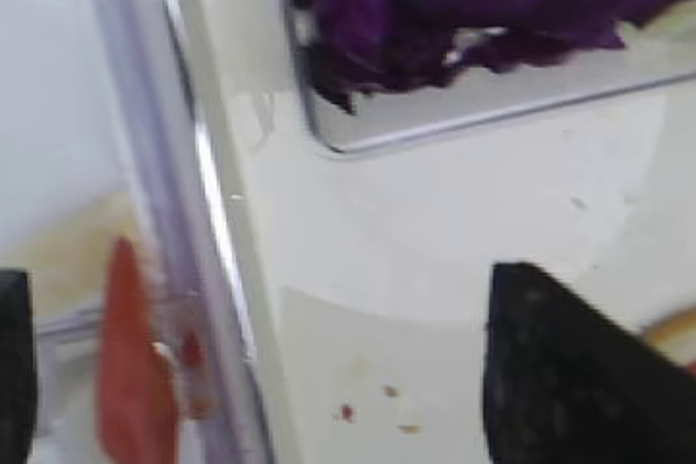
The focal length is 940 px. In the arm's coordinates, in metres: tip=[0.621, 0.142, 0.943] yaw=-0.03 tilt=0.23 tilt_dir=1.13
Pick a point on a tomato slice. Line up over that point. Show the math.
Tomato slice: pixel (140, 412)
Spot straight below the gripper: (204, 125)
Error right in the picture ≈ -0.020 m
Error up in the picture ≈ -0.066 m
Picture right, in the arm's axes = (cos(yaw), sin(yaw)) = (cos(-0.03), sin(-0.03)) = (1.000, -0.030)
Picture up, in the arm's axes = (-sin(yaw), cos(yaw)) = (0.030, 1.000)
Move = error right × picture right + error up × picture up = -0.020 × (1.000, -0.030) + (-0.066) × (0.030, 1.000) = (-0.022, -0.065) m
New position = tip + move = (0.621, 0.142) + (-0.022, -0.065) = (0.599, 0.077) m
Length of the move = √((-0.022)² + (-0.065)²) = 0.069 m
Lined up before the move (within 0.02 m)? 0.069 ≥ 0.02, so no
